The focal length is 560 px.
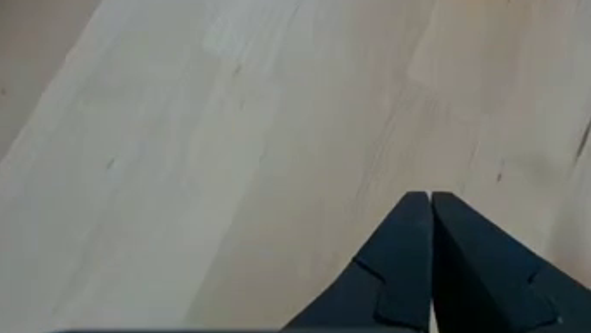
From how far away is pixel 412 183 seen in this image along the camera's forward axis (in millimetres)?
258

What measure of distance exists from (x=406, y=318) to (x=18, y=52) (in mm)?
236

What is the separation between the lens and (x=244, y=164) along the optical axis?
0.251 m

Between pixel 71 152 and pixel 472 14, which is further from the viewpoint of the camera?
pixel 472 14

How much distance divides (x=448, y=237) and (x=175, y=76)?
0.195 m

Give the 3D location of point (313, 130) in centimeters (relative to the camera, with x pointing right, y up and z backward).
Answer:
(0.9, 1.7, -25.8)

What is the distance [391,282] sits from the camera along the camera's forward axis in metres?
0.070

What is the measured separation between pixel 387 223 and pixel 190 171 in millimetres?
169

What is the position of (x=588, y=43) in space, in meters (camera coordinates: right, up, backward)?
(0.160, 0.067, -0.283)

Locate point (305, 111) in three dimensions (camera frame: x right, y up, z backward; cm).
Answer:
(0.5, 2.6, -25.9)

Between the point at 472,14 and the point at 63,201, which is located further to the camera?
the point at 472,14

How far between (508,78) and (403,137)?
0.219 ft

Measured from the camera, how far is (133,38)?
25.6 cm

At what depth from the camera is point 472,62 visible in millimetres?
273

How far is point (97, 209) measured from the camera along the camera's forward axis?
0.242 meters

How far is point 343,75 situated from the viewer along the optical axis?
264 mm

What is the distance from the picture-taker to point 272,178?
25.1 centimetres

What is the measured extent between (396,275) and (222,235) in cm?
17.9

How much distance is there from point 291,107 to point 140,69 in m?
0.067

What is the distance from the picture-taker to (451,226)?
0.086m
